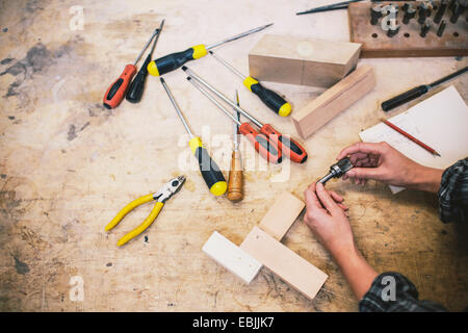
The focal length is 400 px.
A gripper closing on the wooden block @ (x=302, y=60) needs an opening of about eight centimetres.
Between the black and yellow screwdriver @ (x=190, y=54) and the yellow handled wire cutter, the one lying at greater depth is the black and yellow screwdriver.
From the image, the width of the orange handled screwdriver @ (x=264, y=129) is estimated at four centimetres.
